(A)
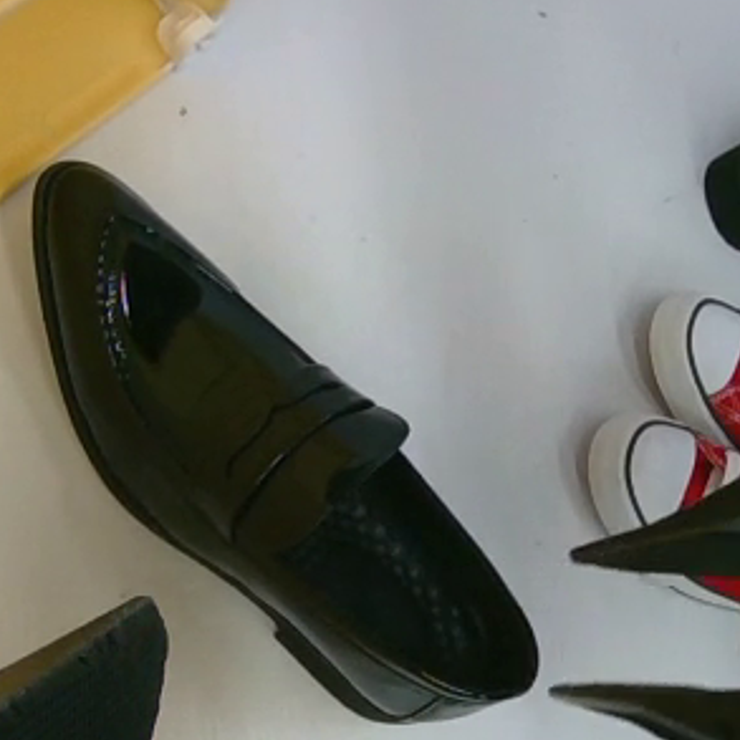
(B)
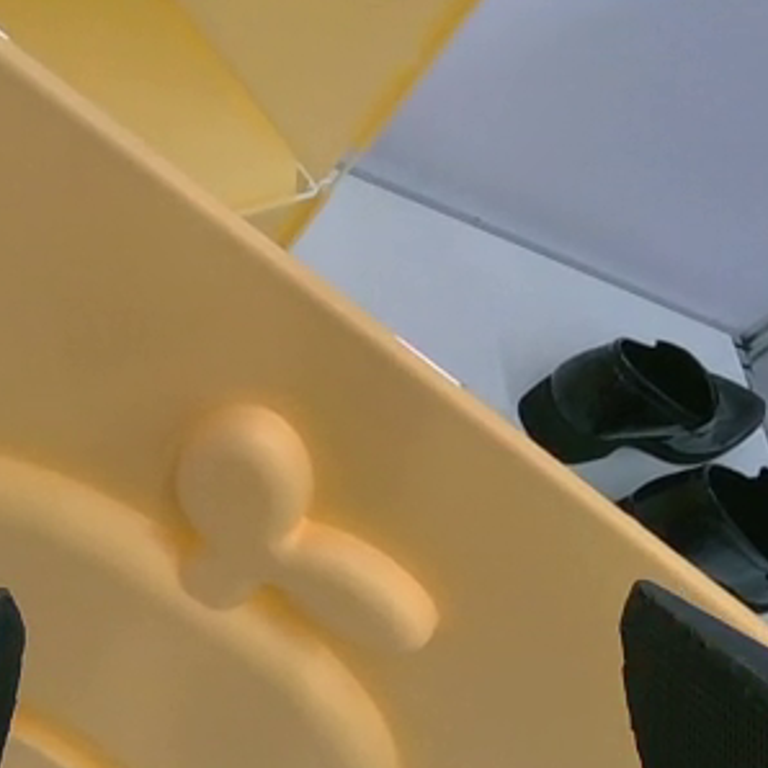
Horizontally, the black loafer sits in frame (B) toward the right.
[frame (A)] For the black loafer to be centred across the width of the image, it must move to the right.
